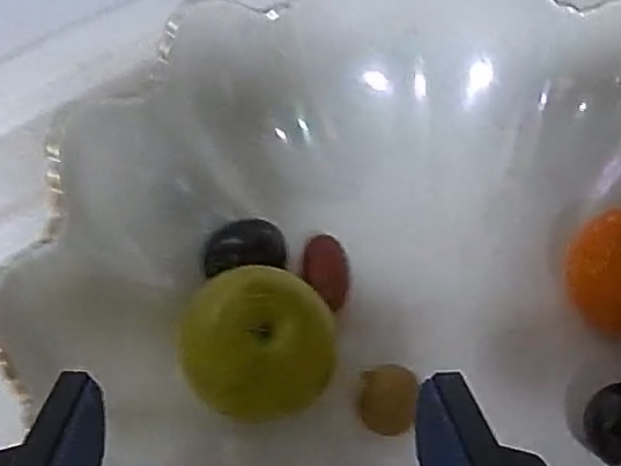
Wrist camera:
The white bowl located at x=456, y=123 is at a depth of 27.0 cm.
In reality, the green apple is 4.5 cm wide.
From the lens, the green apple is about 19.5 cm away.
